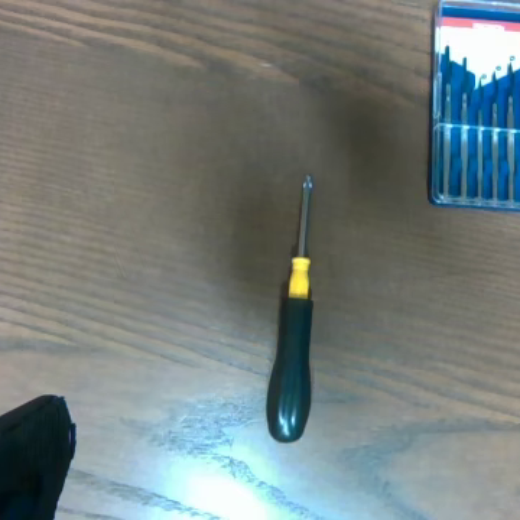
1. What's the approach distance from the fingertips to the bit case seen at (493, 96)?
The bit case: 23.6 centimeters.
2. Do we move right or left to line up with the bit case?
The answer is right.
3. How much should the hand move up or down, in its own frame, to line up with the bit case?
Just 3.6 centimeters up.
